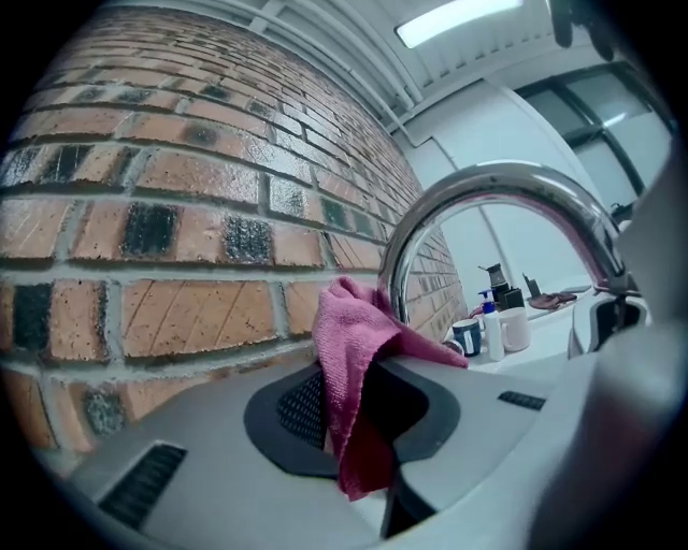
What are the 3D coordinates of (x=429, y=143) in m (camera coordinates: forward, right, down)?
(1.294, 0.853, -1.327)

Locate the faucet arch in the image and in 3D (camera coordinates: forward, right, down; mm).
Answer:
(484, 183), at (58, 66, -43)

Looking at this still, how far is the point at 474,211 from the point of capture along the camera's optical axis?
3.544ft

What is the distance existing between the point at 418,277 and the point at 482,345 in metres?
0.275

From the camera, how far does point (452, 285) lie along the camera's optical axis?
79.6cm

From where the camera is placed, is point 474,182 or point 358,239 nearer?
point 474,182

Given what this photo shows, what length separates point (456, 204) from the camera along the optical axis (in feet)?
0.242

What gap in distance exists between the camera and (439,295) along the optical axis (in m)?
0.516

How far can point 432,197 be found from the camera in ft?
0.261

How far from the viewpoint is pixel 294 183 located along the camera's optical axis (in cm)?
18.5

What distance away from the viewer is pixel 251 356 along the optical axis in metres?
0.101

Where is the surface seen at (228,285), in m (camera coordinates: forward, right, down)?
(0.105, -0.088, 0.010)

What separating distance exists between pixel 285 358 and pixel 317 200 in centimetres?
19.1

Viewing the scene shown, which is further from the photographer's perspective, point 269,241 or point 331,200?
point 331,200

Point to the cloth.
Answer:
[350, 365]

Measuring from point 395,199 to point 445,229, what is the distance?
3.456ft

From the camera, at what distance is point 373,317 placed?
0.331 feet

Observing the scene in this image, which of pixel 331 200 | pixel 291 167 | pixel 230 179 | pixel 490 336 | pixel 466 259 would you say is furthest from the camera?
pixel 466 259

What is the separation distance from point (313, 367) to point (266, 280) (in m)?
0.084
